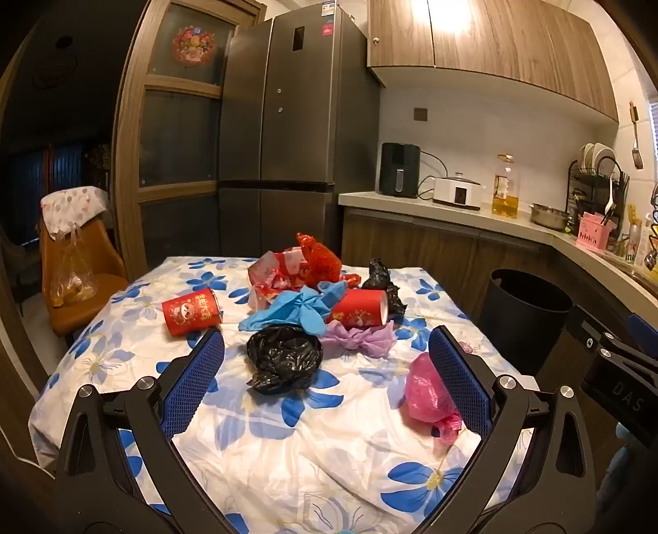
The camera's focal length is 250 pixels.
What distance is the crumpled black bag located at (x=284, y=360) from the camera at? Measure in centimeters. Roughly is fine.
26 centimetres.
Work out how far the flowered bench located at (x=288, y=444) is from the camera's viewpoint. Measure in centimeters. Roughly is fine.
Around 20 centimetres.
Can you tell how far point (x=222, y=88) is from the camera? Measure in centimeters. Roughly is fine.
Depth: 113 centimetres.
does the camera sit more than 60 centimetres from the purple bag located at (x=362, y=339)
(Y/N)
N
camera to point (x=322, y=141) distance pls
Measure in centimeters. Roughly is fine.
95 centimetres from the camera.
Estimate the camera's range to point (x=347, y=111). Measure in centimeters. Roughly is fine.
101 centimetres, roughly.
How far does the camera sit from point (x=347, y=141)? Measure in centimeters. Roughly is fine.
That's 108 centimetres.
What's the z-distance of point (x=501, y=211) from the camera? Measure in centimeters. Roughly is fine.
That's 107 centimetres.
